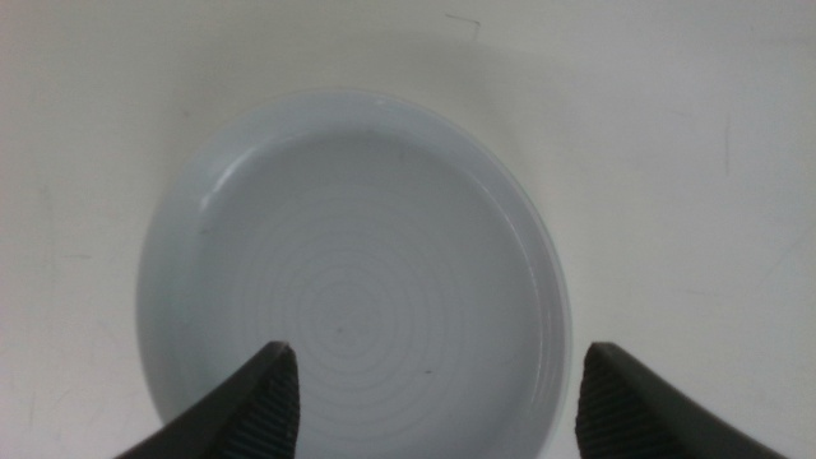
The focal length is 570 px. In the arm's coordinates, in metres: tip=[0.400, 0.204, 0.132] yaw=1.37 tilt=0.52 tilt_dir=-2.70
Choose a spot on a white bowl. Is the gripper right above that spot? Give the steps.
White bowl: pixel (349, 241)
Where the gripper would land: (515, 334)
Error right in the image ~ -0.067 m
Error up in the image ~ 0.035 m
Image right, in the arm's axes = (cos(yaw), sin(yaw)) = (cos(1.37), sin(1.37)) = (0.199, 0.980)
Image up, in the arm's axes = (-sin(yaw), cos(yaw)) = (-0.980, 0.199)
Move = error right * image right + error up * image up = -0.067 * (0.199, 0.980) + 0.035 * (-0.980, 0.199) = (-0.048, -0.059) m
New position = tip + move = (0.400, 0.204) + (-0.048, -0.059) = (0.352, 0.145) m
Length of the move = sqrt((-0.048)**2 + (-0.059)**2) = 0.076 m
Lined up (within 0.02 m)? 0.076 >= 0.02, so no
